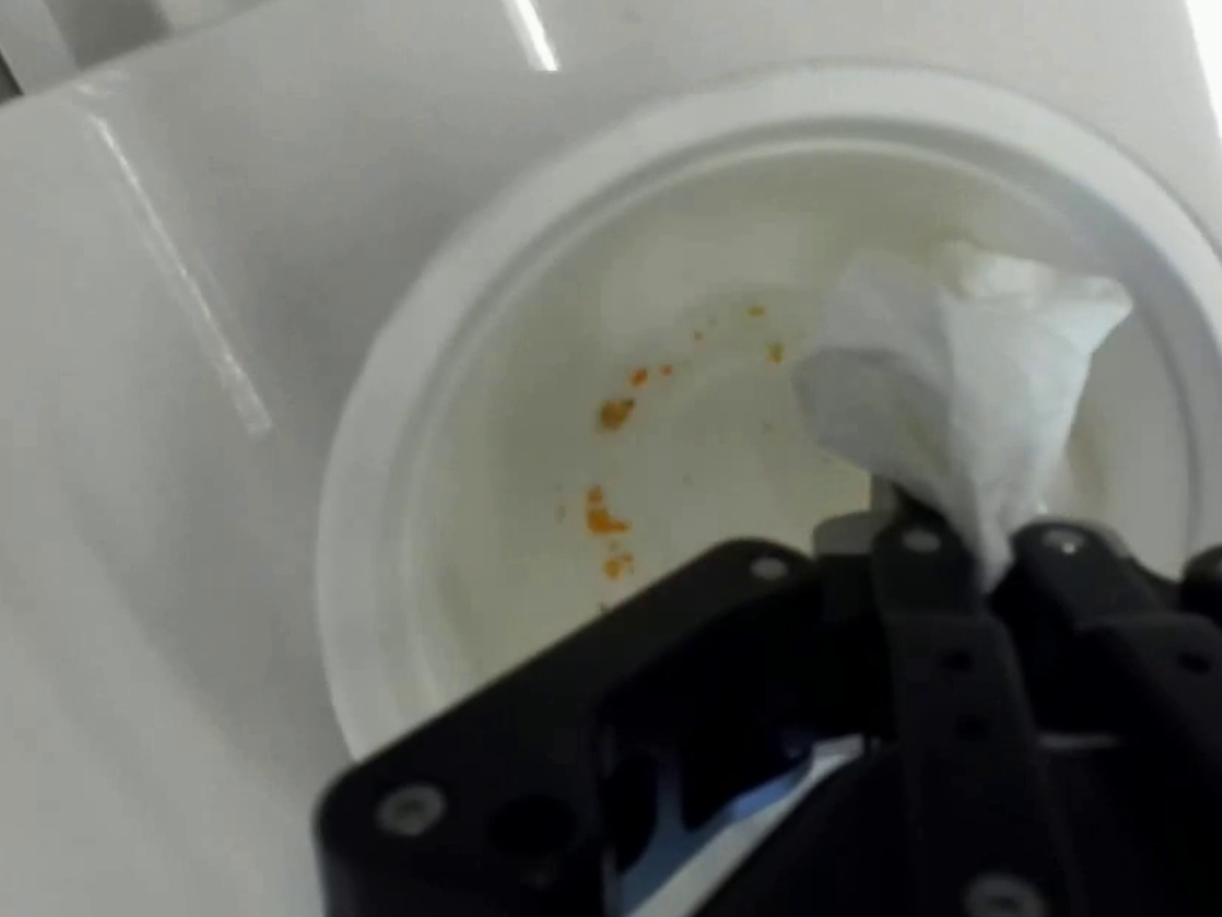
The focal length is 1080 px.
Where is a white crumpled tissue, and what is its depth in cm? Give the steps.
Position in the image: (953, 374)
Opposite edges: (813, 334), (1068, 443)
Size in pixels = √((1068 - 813)² + (443 - 334)²) = 277 px
Physical size ≈ 3.7 cm
Depth = focal length · physical size / size in pixels = 1080 · 3.7 / 277 = 14.4 cm
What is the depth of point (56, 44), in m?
0.332
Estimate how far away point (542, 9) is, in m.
0.196
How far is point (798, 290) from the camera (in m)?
0.211
